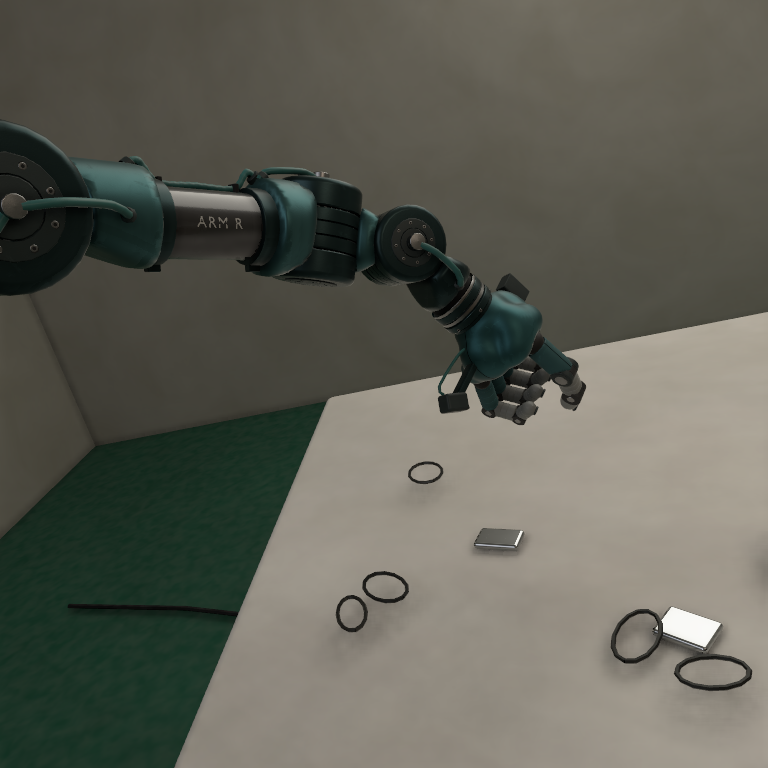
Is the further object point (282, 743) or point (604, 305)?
point (604, 305)

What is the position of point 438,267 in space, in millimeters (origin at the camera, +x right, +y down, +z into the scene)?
(51, -110, 662)

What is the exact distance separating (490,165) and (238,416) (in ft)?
5.59

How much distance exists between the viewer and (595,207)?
299.2cm

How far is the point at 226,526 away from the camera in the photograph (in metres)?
2.53

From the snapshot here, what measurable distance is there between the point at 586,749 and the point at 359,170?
9.073 feet

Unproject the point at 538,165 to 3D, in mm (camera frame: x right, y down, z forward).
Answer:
(650, -920, 2949)

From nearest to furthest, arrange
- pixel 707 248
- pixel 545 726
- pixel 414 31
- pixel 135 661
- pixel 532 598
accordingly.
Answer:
pixel 545 726
pixel 532 598
pixel 135 661
pixel 414 31
pixel 707 248

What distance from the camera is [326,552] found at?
89.8 centimetres

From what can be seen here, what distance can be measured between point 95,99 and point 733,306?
2922 mm

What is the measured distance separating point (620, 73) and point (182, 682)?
105.15 inches

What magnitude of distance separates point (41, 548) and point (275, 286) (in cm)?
147.1

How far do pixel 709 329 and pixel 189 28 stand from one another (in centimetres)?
252.3

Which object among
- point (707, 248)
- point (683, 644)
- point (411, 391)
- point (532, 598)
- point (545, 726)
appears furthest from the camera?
point (707, 248)

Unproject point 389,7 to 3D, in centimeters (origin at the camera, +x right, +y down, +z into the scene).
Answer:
(2.2, -149.2, 277.7)

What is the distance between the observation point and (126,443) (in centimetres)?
359.9

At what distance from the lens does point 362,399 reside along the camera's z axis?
136.1 centimetres

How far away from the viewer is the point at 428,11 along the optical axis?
277.0cm

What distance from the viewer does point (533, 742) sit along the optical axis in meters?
0.57

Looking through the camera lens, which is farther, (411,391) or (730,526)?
(411,391)

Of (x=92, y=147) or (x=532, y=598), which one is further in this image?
(x=92, y=147)

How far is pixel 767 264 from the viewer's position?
3015mm

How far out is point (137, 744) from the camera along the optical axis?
1.66 meters
